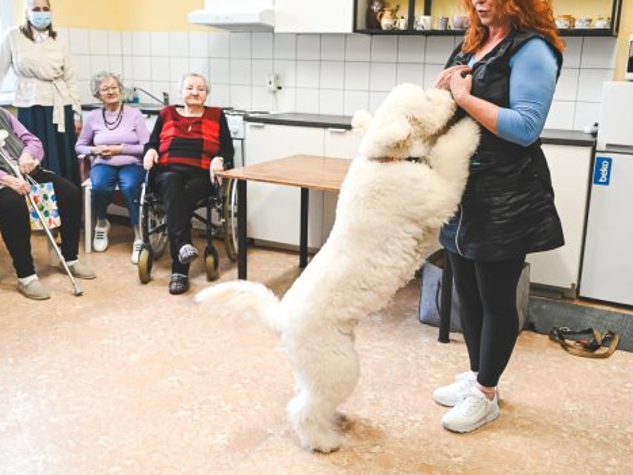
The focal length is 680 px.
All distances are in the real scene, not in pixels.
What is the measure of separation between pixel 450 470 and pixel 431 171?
35.1 inches

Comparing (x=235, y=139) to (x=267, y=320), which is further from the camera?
(x=235, y=139)

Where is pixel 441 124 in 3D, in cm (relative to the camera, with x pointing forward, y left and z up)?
(181, -33, 30)

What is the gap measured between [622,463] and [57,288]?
2797 millimetres

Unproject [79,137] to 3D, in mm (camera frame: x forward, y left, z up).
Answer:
(4363, 1503, 633)

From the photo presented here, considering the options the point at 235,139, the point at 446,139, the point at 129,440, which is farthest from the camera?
the point at 235,139

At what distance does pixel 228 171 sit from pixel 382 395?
1.52 m

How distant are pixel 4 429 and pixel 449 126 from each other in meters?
1.68

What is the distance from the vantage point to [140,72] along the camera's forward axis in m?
5.36

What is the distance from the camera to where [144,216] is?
3.93 meters

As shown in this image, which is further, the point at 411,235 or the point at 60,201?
the point at 60,201

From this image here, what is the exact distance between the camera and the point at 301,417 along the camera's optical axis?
2059 mm

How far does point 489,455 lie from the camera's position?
2.10 m

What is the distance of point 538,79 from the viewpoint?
70.9 inches

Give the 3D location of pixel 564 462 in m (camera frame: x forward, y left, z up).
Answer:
(2.06, -0.76, -0.68)

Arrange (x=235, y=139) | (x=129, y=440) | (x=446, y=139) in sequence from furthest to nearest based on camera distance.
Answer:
(x=235, y=139), (x=129, y=440), (x=446, y=139)

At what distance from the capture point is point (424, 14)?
13.6ft

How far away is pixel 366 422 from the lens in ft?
7.51

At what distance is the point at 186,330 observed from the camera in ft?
10.1

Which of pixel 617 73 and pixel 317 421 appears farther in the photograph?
pixel 617 73

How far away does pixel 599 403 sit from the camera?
2.44 meters

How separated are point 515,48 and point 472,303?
82 cm

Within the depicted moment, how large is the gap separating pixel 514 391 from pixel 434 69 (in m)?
2.37
